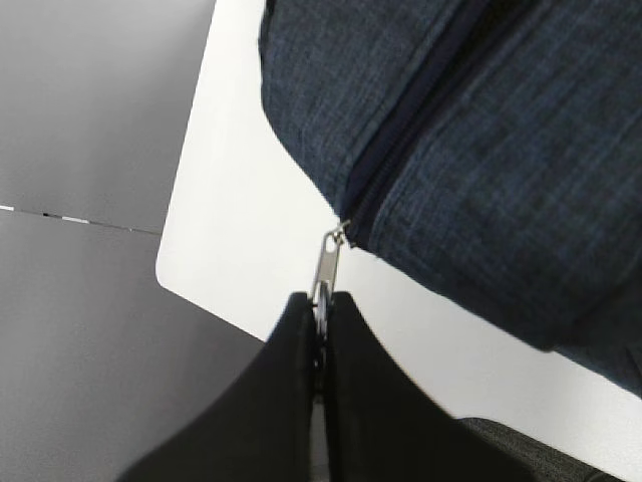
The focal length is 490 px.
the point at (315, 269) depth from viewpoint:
41cm.
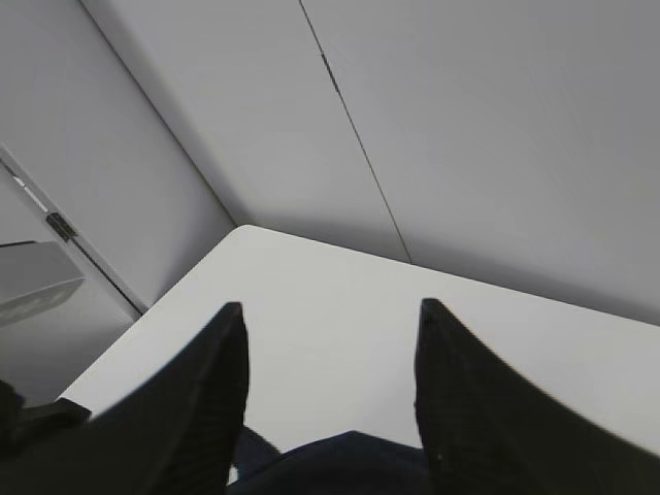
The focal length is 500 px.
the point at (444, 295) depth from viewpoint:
58cm.
